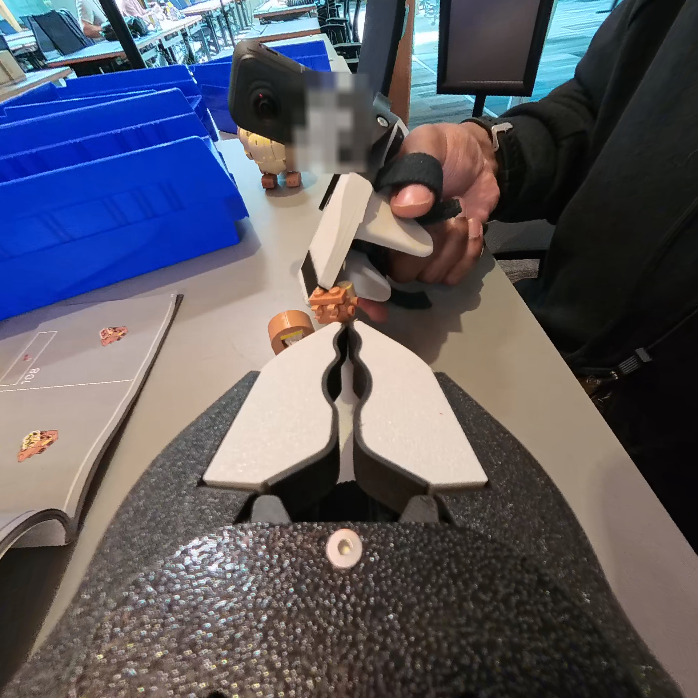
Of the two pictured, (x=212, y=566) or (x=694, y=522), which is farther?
(x=694, y=522)

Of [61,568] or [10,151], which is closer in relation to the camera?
[61,568]

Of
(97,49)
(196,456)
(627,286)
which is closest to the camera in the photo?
(196,456)

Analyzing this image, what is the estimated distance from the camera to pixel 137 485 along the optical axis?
0.204 ft

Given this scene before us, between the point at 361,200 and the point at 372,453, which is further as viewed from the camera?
the point at 361,200

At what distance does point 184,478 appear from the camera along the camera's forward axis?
6.4 centimetres

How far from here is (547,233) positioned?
1.379 feet

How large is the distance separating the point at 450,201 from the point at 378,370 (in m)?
0.125

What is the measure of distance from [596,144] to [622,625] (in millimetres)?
324

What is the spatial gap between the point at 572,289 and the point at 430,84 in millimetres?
4238

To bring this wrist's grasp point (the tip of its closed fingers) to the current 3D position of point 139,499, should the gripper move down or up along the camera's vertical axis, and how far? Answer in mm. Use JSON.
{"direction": "down", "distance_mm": 42}

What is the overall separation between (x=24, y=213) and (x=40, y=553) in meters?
0.238

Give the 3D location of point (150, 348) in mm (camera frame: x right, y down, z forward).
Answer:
(-159, -1, 235)

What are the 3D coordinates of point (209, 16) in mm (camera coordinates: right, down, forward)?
(-2011, -4783, 4213)

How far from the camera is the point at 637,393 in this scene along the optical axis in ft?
0.593

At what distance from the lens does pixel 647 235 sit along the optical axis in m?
0.174

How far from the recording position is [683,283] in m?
0.154

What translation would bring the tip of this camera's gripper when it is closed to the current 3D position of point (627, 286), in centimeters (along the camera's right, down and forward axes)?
(17.7, -2.9, 4.2)

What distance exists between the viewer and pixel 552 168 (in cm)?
24.2

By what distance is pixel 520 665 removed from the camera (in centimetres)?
3.8

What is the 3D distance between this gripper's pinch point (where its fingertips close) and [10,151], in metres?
0.483

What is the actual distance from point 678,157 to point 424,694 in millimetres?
257

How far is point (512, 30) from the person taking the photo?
0.607 m

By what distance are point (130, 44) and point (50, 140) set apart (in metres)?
1.166

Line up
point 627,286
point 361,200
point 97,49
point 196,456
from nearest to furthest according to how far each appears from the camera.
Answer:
point 196,456, point 361,200, point 627,286, point 97,49

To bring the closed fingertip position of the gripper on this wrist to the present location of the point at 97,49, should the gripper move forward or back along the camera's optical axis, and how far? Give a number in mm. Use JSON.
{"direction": "forward", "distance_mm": 2753}

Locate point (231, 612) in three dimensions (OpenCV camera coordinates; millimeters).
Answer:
(-17, 38, 42)
